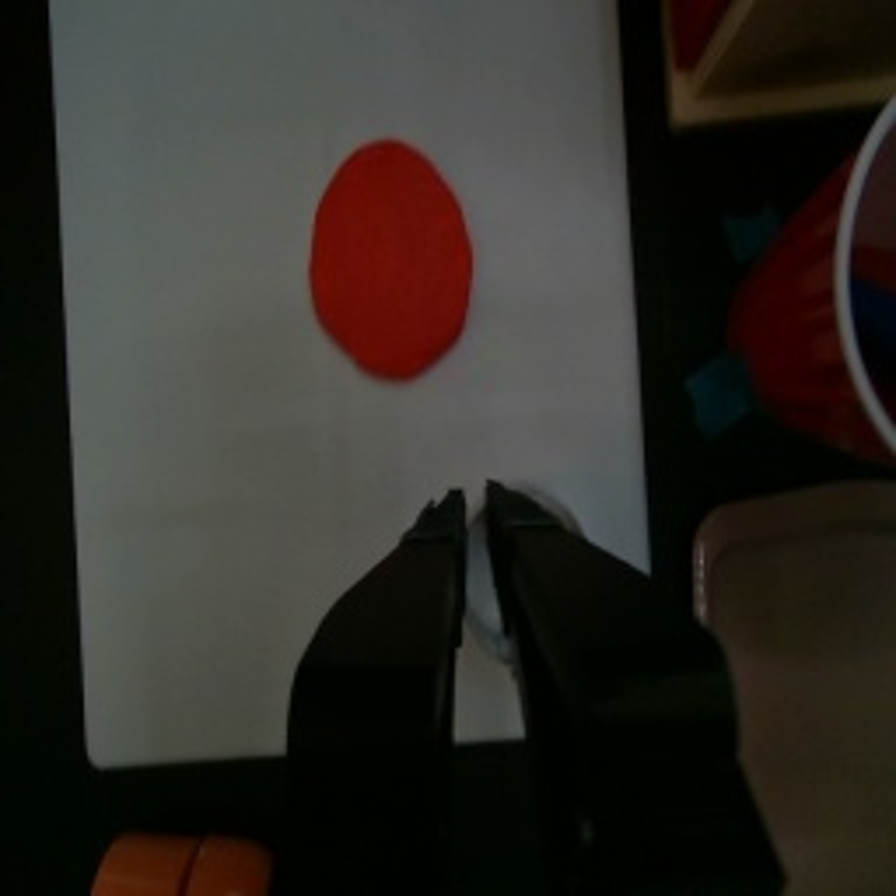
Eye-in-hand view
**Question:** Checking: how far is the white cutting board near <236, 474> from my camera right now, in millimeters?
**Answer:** around 257 mm

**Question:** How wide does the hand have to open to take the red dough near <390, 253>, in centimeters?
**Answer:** around 7.4 cm

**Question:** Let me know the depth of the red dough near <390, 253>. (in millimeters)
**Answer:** around 254 mm

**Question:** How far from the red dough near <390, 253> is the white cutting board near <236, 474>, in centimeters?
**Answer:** around 10.6 cm

